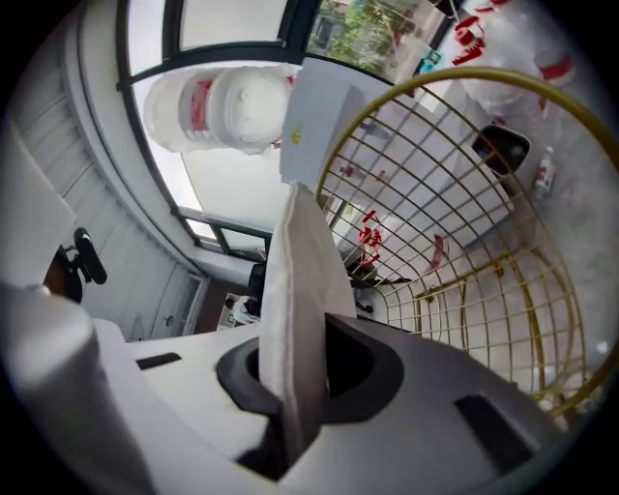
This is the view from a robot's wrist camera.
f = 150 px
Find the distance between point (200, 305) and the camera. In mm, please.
2615

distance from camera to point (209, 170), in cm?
111.4

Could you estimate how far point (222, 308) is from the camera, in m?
2.719

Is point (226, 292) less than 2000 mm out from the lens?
no

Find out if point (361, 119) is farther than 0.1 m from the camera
yes

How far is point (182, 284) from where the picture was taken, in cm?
237.5

